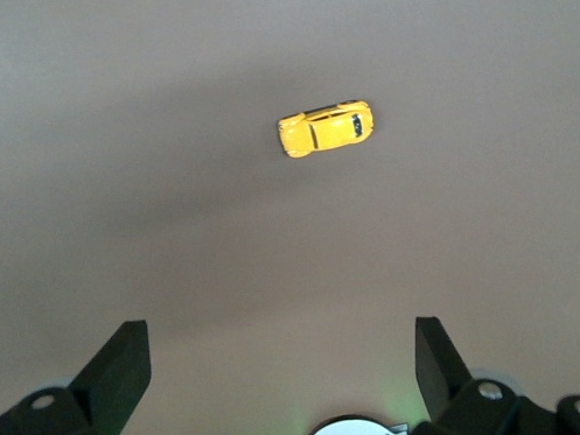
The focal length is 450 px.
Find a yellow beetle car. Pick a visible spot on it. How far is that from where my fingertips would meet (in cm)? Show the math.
Where the fingertips would meet: pixel (284, 324), depth ≈ 16.4 cm
Yellow beetle car: pixel (341, 124), depth ≈ 49.6 cm
Ahead = object depth - fingertip depth = 49.6 - 16.4 = 33.2 cm
Right of the fingertips ≈ 4.0 cm
Down from the fingertips ≈ -9.9 cm
Total distance = √(ahead² + right² + down²) = √(33.2² + 4.0² + (-9.9)²) = 34.9 cm
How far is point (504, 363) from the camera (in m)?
0.652
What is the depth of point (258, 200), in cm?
55.3
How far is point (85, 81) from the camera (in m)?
0.497
